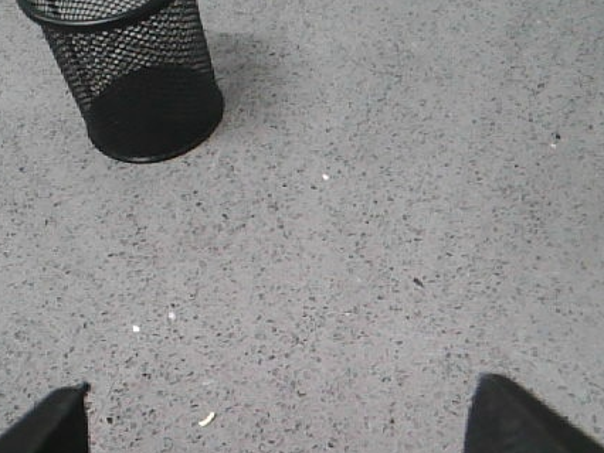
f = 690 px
A string stretched from the point at 332,164 to the point at 241,357 would measure 12.3 cm.
A string stretched from the point at 50,23 to the point at 2,87 would measure 14.4 cm.
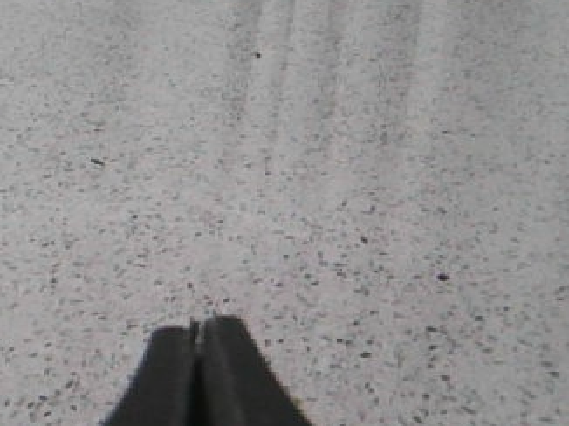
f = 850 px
A string stretched from the point at 301,283 to the point at 154,156 would measure 8.9 cm.
A string stretched from the point at 116,360 to the point at 393,311 would measure 7.8 cm.
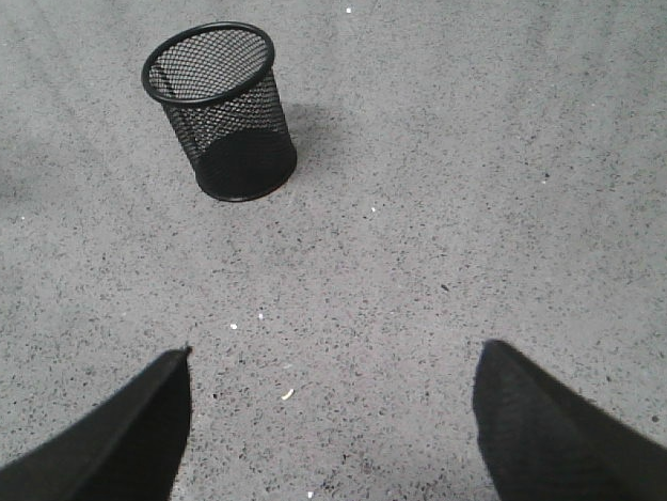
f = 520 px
A string stretched from the point at 140,423 to the point at 26,50 would measure 63.0 cm.
A string stretched from the point at 637,438 to the point at 591,128 would measure 37.4 cm.
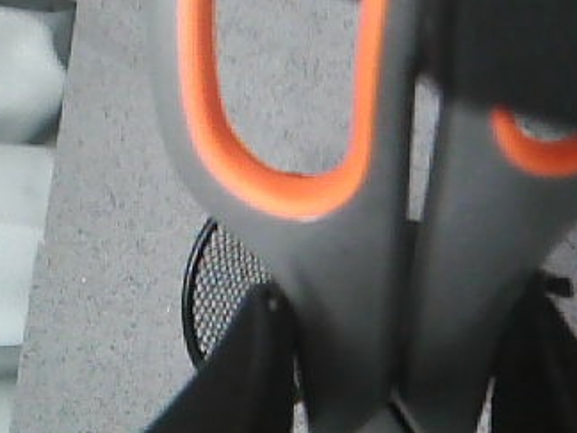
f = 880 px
A string stretched from the point at 319,264 to the point at 45,412 would measure 50.0 cm.
A string stretched from the point at 65,284 to the point at 440,398 would measure 49.3 cm.
